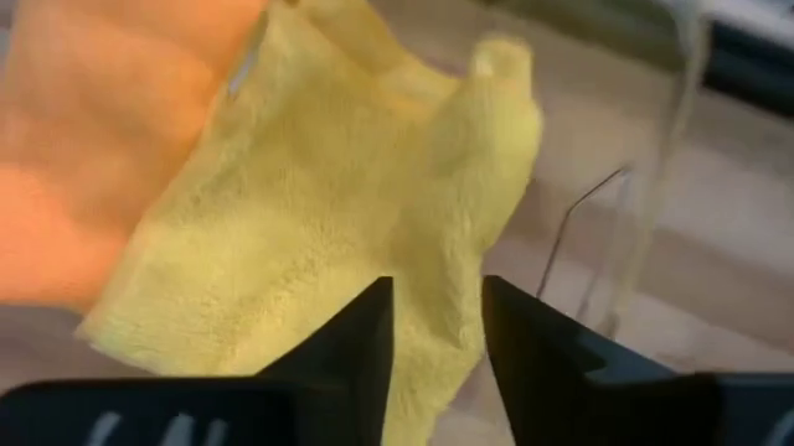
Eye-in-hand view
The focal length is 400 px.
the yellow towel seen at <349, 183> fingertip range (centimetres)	9
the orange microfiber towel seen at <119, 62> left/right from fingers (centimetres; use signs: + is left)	12
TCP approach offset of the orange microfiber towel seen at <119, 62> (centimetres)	7
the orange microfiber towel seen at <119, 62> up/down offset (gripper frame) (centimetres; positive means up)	6
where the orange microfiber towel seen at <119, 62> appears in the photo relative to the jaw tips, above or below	above
